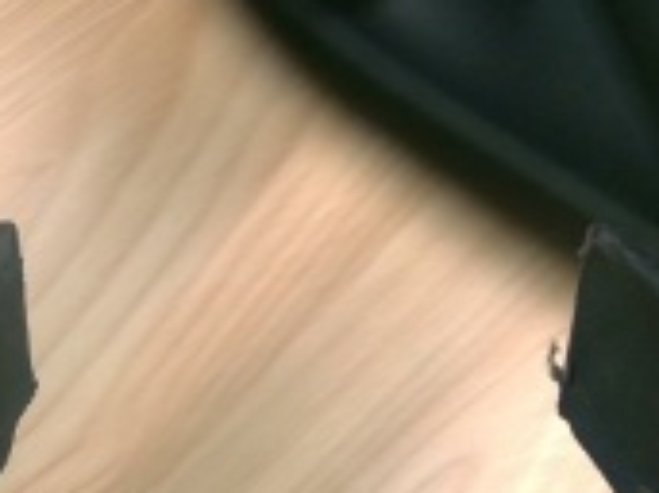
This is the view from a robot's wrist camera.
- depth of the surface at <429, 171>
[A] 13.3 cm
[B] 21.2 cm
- B
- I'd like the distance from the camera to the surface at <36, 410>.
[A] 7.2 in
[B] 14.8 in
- A
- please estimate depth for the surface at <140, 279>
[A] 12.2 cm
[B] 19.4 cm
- B
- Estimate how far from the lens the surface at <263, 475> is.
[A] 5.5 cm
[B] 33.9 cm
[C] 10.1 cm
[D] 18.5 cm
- D
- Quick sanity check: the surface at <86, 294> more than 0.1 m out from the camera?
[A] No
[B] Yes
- B
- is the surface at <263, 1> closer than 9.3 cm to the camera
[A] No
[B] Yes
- A
